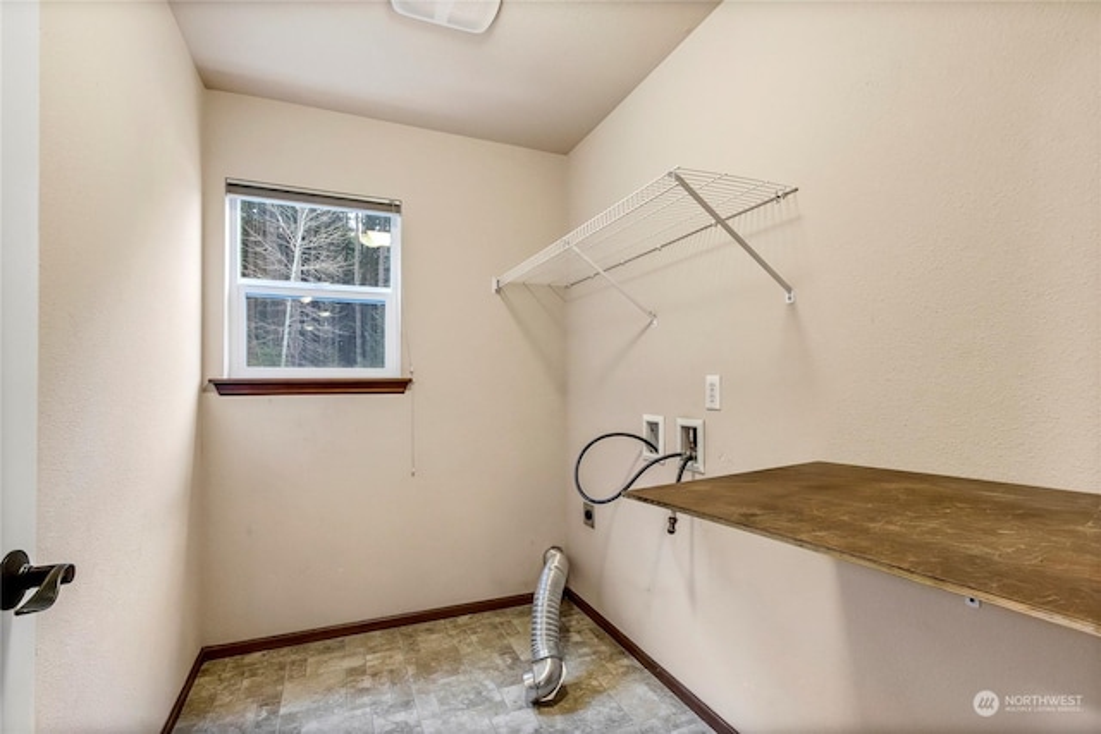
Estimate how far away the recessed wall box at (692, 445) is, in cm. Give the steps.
Endpoints: (691, 418), (692, 472)
True span ≈ 19.1 cm
Span in the image = √((692 - 691)² + (472 - 418)²) = 54 px
Focal length ≈ 500 px
Depth = focal length · true span / span in the image = 500 · 19.1 / 54 = 176.9 cm
